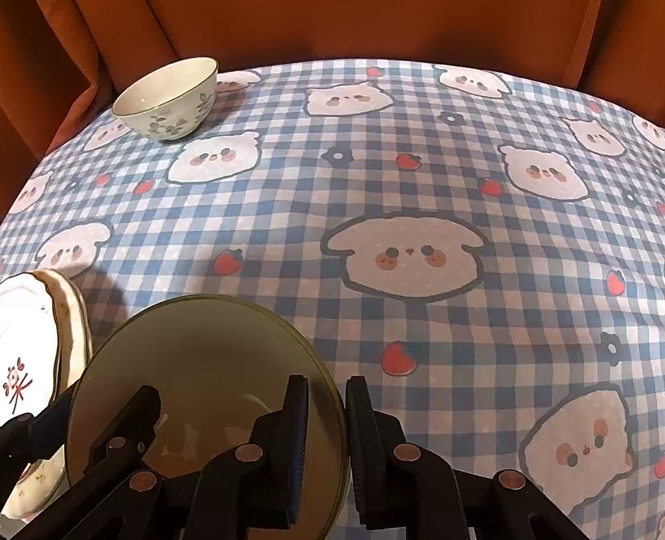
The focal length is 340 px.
Query: Depth of point (189, 398) from the viewer? I need it in cm. Roughly is fine.
Result: It's about 13 cm away.
Query: Point (328, 484) vs point (580, 146): is the first one nearer the camera?
Result: yes
Query: Quick one: depth of point (456, 200)? I need it in cm. Roughly is fine.
Result: Close to 27 cm.
Query: What's the distance to point (298, 239) from the camera position? I need it in cm. Roughly is fine.
Result: It's about 26 cm away.
Query: Camera distance of point (550, 337)? I need it in cm. Roughly is fine.
Result: The depth is 20 cm.
Query: How far from the camera would you say point (154, 278) is? I need it in cm. Roughly is fine.
Result: It's about 25 cm away.
Query: Find the real distance, not the image one, between point (298, 239) and point (154, 278). I need it in cm. Roughly is fine.
Result: Around 12 cm.
Query: Not the pixel distance, the real one: how far is point (189, 398) from point (328, 484)? I need it in cm. Roughly is fine.
Result: approx 8 cm
